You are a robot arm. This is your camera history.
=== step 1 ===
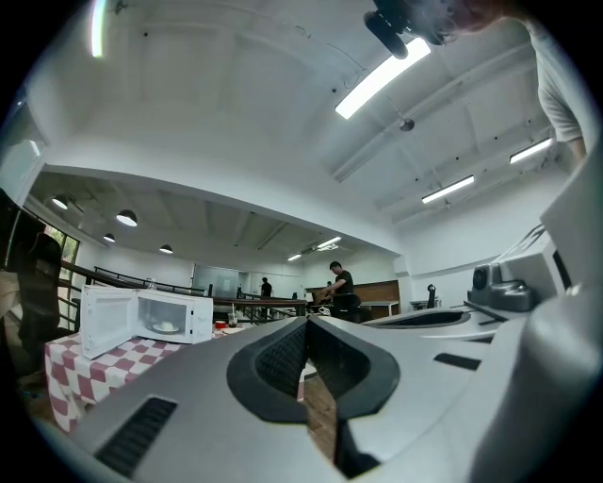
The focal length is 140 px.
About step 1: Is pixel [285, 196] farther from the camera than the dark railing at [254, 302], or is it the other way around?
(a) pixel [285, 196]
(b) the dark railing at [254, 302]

(a) pixel [285, 196]

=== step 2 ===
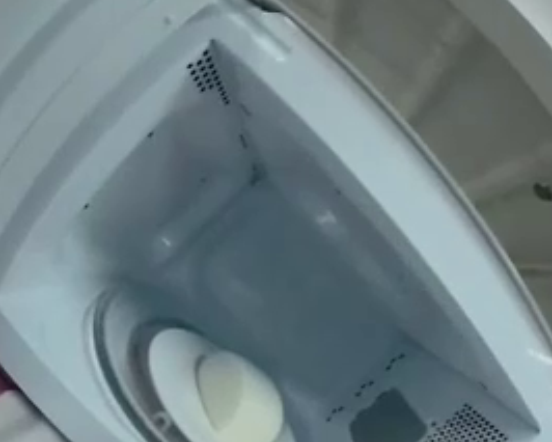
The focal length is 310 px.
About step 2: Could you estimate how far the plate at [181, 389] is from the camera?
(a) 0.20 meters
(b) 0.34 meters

(a) 0.20 meters

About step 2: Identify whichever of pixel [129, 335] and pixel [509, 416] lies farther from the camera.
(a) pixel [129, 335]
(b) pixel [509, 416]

(a) pixel [129, 335]

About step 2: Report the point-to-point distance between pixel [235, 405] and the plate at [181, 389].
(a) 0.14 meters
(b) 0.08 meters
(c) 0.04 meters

(c) 0.04 meters

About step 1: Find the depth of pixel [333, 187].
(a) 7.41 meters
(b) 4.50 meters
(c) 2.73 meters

(c) 2.73 meters

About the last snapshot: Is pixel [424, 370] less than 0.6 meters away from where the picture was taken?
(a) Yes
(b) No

(a) Yes

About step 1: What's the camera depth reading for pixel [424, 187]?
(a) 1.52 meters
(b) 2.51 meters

(b) 2.51 meters

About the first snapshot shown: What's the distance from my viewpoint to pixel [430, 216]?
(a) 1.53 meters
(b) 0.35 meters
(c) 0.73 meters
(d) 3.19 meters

(d) 3.19 meters

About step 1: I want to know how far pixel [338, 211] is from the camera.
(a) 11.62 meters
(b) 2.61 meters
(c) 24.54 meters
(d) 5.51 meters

(b) 2.61 meters

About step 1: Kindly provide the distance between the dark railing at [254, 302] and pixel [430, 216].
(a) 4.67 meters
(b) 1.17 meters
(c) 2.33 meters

(a) 4.67 meters

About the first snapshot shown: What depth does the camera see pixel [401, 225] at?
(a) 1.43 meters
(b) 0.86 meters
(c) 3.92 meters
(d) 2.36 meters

(c) 3.92 meters

